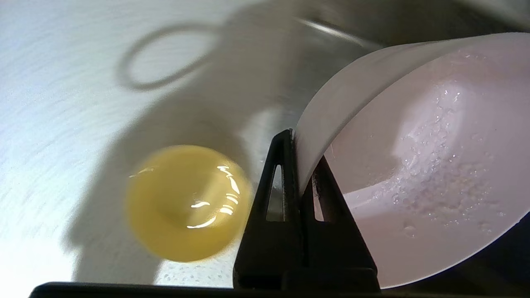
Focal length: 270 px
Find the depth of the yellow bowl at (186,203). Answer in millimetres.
306 millimetres

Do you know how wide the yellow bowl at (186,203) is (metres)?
0.128 metres

